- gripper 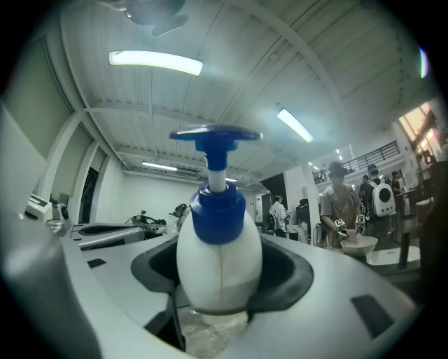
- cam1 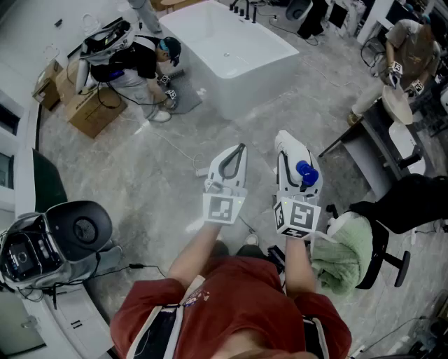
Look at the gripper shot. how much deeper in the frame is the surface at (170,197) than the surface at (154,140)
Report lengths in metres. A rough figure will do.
1.8 meters

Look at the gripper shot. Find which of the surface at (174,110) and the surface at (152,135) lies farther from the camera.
the surface at (152,135)

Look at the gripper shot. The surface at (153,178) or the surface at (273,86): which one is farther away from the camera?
the surface at (153,178)

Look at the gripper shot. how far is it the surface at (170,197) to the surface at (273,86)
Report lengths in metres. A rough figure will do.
4.5 meters

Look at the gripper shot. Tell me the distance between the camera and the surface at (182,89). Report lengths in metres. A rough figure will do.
1.2 meters

